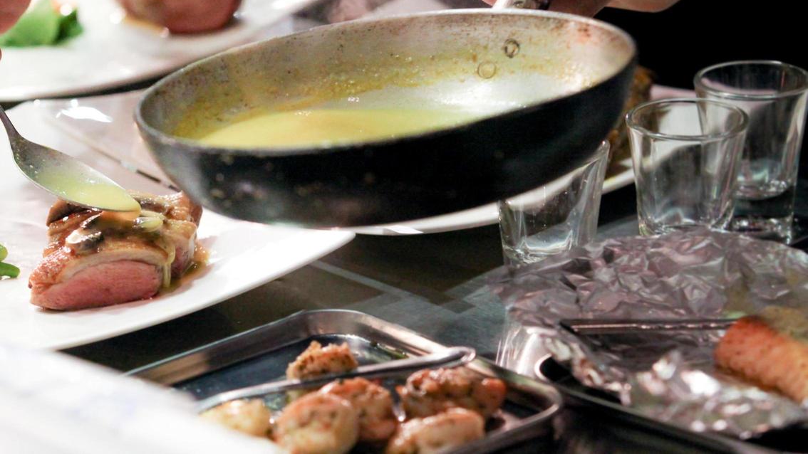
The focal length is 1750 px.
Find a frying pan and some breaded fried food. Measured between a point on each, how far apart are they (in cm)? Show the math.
Frying pan: at (408, 70), depth ≈ 70.3 cm
Breaded fried food: at (451, 391), depth ≈ 63.6 cm
Difference across the image ≈ 11.9 cm
Depth difference = 70.3 - 63.6 = 6.7 cm
Straight-line distance = √(difference across the image² + depth difference²) = √(11.9² + 6.7²) = 13.7 cm
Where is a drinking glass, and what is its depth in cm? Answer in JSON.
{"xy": [685, 161], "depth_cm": 79.2}
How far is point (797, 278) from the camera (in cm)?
70.3
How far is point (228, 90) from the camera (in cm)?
68.7
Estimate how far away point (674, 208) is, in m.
0.80
